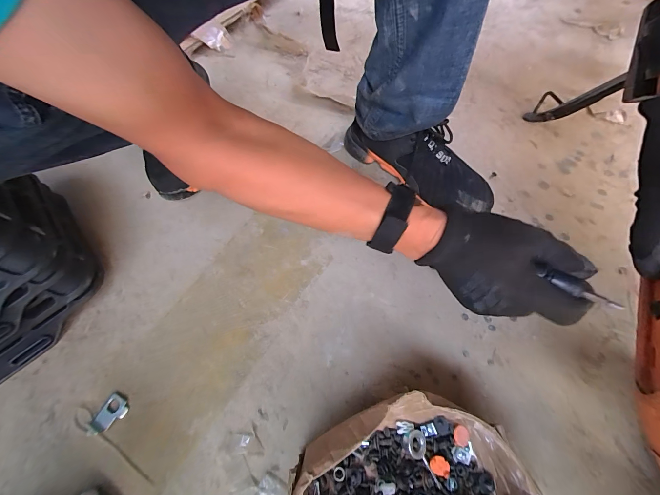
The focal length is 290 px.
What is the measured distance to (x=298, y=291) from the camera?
0.41 meters

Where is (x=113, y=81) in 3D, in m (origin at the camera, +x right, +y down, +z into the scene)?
(-0.131, -0.100, 0.176)

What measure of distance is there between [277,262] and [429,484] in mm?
315

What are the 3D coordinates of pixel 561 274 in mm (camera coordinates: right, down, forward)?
(187, 21, 234)

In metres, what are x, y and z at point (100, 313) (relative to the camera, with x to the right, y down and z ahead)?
(-0.326, 0.093, 0.414)

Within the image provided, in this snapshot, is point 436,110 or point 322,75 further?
point 322,75

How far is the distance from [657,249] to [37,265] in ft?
1.95

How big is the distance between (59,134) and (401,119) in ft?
1.16

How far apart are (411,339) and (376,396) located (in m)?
0.08

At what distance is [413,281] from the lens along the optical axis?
412 millimetres

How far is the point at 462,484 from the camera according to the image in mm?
296

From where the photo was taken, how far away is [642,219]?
22.4 cm

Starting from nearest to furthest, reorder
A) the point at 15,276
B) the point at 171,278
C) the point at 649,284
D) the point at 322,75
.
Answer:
the point at 649,284, the point at 15,276, the point at 171,278, the point at 322,75

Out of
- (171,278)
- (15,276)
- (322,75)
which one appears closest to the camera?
(15,276)

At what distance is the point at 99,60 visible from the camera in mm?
164

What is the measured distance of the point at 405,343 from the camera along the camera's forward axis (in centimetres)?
37.2

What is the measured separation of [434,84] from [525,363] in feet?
1.14

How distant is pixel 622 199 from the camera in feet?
1.54

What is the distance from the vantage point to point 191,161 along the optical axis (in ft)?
0.77

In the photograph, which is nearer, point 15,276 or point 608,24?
point 15,276

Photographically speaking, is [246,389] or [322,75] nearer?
[246,389]

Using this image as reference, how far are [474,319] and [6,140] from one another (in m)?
0.48

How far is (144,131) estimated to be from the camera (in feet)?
0.70
